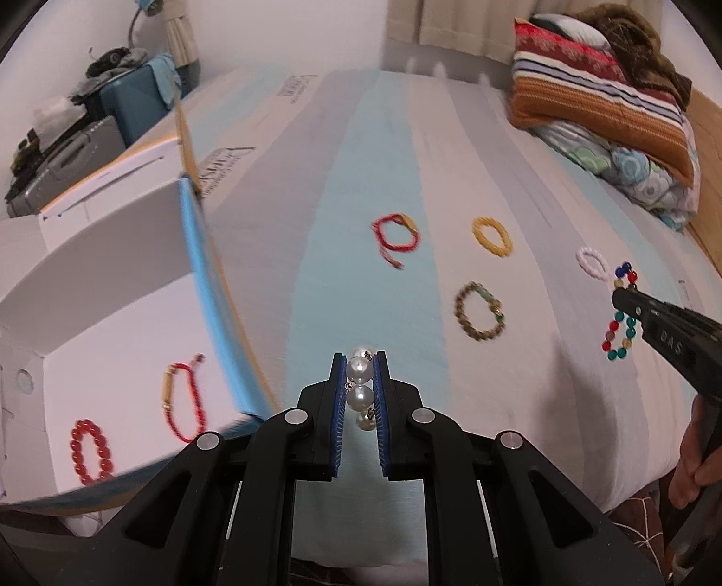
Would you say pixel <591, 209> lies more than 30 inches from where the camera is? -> No
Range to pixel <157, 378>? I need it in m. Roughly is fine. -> 0.22
